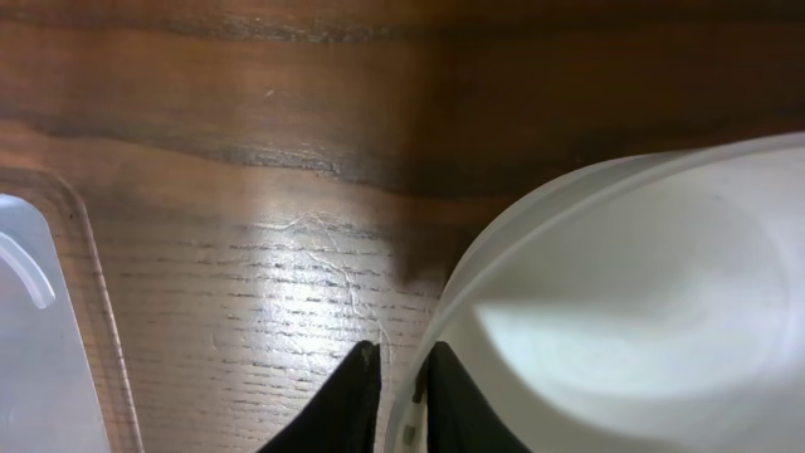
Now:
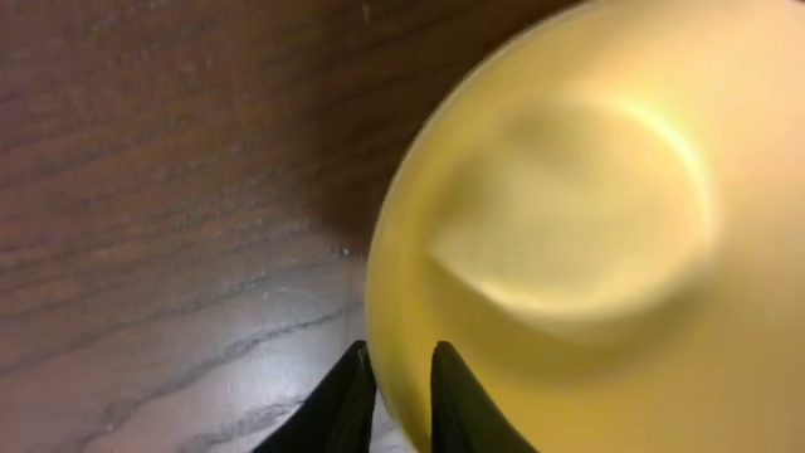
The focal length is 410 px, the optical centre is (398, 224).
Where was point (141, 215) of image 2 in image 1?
out of view
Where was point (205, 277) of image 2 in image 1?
out of view
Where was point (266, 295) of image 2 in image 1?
out of view
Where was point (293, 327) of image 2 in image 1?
out of view
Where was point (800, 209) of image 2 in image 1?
out of view
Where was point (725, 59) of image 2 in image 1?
out of view
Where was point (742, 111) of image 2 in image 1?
out of view
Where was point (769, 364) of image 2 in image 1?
out of view
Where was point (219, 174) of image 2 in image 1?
out of view
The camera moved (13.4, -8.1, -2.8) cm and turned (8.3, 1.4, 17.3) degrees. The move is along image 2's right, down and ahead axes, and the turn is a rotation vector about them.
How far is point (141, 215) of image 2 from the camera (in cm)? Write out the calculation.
Match in image 1: out of view, so can't triangulate
Estimated depth ≈ 11.9 cm
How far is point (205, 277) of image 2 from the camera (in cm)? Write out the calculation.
Match in image 1: out of view, so can't triangulate
Estimated depth ≈ 12.3 cm
